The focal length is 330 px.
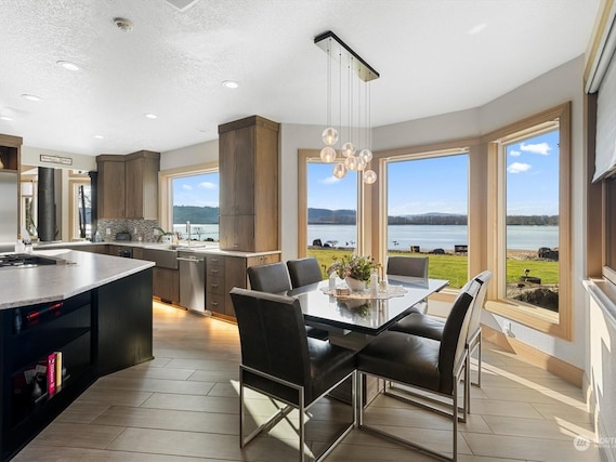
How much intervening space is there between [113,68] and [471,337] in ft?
11.3

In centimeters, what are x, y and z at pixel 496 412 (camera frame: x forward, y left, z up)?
(216, -124, -119)

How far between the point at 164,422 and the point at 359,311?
55.8 inches

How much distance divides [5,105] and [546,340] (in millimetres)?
5845

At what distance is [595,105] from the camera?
2.35 meters

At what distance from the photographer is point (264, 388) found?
1759mm

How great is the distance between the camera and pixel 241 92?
3.29 meters

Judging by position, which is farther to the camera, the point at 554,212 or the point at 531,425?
the point at 554,212

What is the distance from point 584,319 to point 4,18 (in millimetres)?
4516

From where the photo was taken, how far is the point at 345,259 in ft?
8.18

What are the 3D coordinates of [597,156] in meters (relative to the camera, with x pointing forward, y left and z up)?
(2.25, -1.98, 0.51)

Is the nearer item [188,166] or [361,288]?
[361,288]

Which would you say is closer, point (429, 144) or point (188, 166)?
point (429, 144)

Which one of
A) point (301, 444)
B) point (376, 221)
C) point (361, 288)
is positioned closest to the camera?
point (301, 444)

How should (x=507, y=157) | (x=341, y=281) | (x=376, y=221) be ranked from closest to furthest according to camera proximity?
(x=341, y=281), (x=507, y=157), (x=376, y=221)

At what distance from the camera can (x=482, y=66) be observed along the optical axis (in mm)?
2748

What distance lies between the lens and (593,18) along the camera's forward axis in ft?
6.84

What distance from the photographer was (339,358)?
1.84 m

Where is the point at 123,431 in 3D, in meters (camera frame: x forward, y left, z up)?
(1.98, 1.11, -1.21)

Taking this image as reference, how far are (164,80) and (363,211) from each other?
2.73 meters

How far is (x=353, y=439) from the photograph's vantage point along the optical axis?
1.89 m

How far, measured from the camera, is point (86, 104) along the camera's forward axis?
358cm

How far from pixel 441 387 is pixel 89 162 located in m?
6.82
